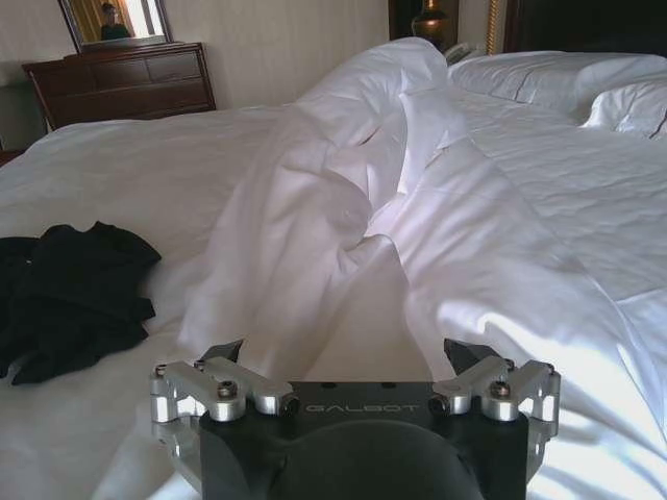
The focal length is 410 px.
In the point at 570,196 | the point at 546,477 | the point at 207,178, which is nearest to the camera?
the point at 546,477

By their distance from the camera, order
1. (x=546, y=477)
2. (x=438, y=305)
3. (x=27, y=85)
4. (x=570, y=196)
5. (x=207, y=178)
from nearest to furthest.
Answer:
(x=546, y=477) < (x=438, y=305) < (x=570, y=196) < (x=207, y=178) < (x=27, y=85)

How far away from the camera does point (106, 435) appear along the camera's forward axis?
12.39 inches

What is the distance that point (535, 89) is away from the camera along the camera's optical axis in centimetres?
134.0

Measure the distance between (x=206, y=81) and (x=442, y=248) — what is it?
9.897 ft

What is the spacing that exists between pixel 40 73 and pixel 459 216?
3284mm

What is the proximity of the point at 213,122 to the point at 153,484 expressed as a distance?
1307mm

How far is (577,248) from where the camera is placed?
533 millimetres

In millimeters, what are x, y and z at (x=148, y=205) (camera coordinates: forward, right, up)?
(742, -328, 89)

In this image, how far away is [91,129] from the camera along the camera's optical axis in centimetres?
146.8

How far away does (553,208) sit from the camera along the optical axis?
0.65 meters

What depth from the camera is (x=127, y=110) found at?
9.574 ft

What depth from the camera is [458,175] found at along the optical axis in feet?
1.62

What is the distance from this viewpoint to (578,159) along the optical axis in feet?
2.75

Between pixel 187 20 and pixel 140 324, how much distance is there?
343.7 cm

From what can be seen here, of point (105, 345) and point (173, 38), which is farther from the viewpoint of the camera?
point (173, 38)

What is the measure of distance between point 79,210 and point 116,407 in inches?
21.27

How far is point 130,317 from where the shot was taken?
42.2 cm

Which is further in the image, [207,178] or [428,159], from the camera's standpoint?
[207,178]

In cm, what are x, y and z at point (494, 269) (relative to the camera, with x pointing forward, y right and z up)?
(36.0, 14.7, -1.3)

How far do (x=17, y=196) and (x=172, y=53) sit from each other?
2.38 m

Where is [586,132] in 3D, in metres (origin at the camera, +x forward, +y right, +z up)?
(0.994, 0.633, 0.299)

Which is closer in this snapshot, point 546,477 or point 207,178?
point 546,477
